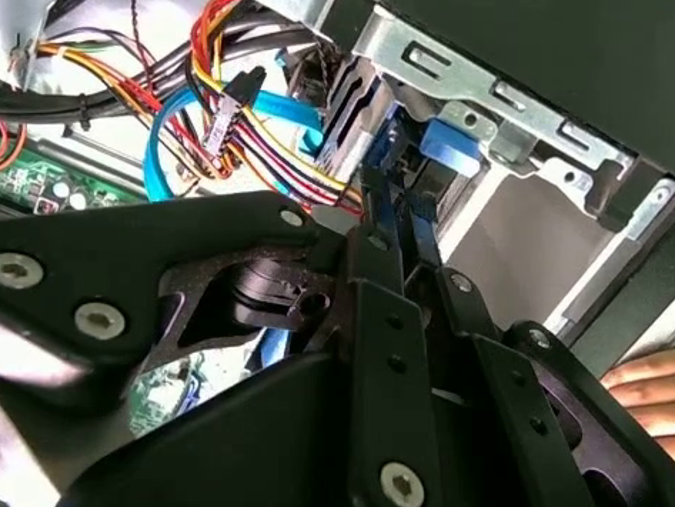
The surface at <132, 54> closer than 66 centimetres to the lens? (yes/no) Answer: yes
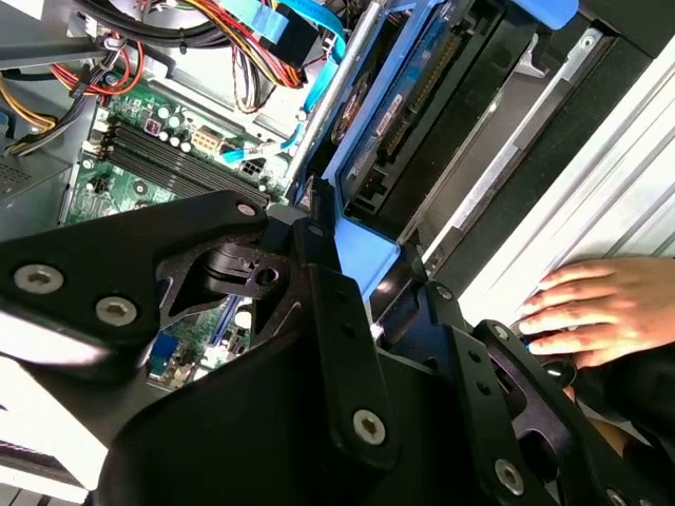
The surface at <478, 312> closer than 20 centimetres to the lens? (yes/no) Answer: no
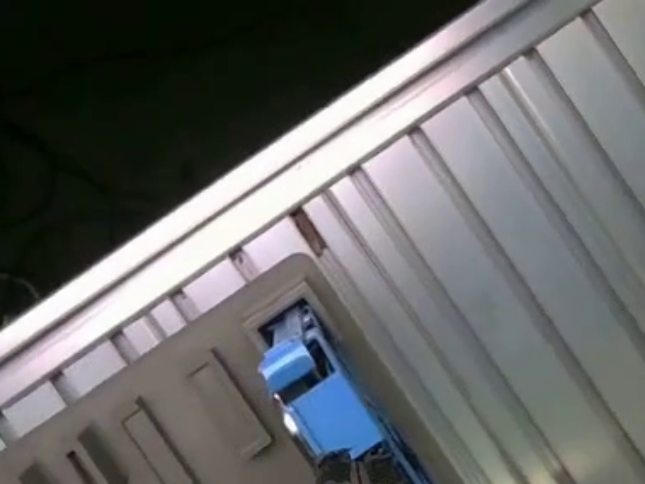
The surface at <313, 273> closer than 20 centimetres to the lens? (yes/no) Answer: no
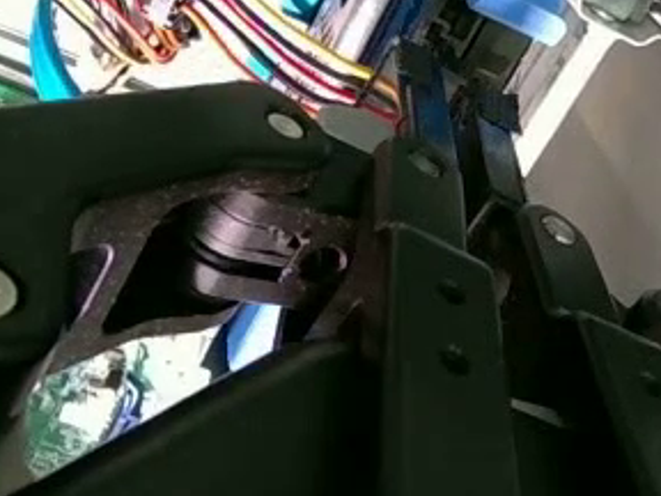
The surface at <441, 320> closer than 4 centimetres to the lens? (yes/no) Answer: no
